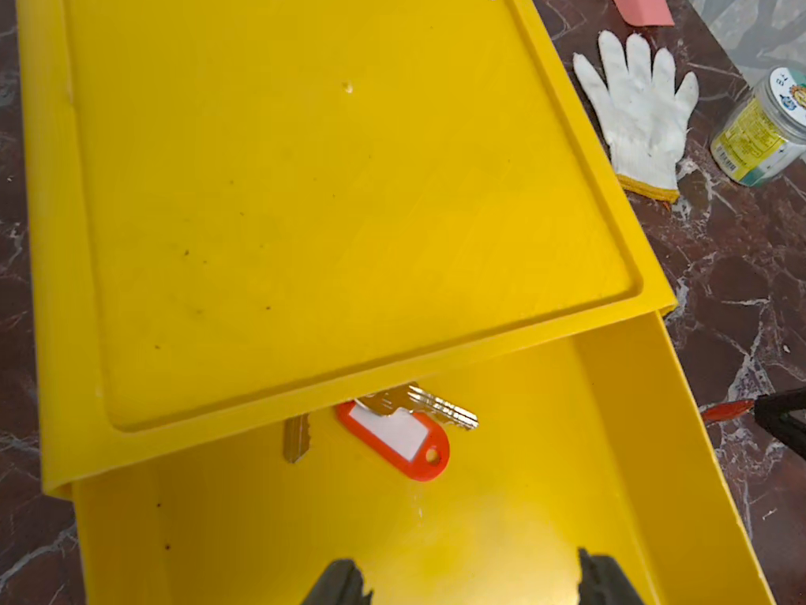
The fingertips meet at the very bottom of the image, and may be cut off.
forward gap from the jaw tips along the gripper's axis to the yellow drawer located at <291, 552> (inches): 2.5
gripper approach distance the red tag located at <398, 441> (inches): 3.7
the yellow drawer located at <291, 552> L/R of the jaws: left
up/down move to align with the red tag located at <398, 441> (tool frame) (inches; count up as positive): -2.2
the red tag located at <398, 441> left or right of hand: left
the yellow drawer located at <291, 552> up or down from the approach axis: down
